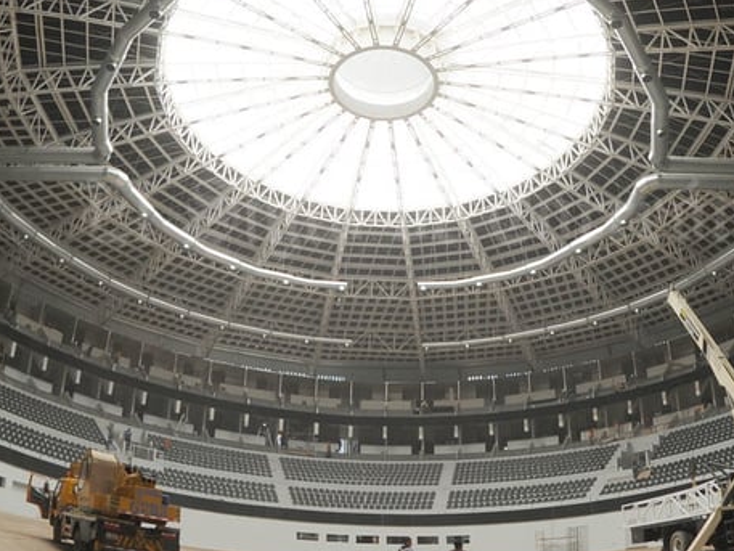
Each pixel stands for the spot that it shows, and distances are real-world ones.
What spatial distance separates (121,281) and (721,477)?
35.9 m

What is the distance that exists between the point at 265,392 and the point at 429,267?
20.7 metres

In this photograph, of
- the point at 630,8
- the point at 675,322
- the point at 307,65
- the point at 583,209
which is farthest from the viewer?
the point at 675,322

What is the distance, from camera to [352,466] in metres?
62.2

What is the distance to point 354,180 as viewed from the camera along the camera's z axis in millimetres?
45248

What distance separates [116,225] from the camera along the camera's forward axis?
152 ft

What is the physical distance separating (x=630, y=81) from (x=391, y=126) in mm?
11970

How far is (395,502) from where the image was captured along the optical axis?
189 ft

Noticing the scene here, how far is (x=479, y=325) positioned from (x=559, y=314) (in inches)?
221

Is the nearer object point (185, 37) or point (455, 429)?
point (185, 37)

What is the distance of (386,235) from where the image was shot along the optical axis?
49310 millimetres

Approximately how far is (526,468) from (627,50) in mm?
35491

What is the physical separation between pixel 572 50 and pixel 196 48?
16.0 m

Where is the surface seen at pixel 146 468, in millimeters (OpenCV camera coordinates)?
(-13236, 11580, 53428)

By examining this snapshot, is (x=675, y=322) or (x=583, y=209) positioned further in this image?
(x=675, y=322)

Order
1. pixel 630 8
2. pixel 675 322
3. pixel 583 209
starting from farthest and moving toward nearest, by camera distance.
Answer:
pixel 675 322 → pixel 583 209 → pixel 630 8

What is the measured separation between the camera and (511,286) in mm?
52895

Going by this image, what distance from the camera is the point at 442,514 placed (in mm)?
55697

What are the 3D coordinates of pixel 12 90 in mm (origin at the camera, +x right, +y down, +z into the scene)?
(-14257, -7470, 34841)

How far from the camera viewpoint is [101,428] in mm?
55744

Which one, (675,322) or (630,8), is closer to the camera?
(630,8)

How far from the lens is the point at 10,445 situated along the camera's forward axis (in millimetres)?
44536

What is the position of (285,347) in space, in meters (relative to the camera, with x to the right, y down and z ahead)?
(-5.87, 5.18, 62.88)
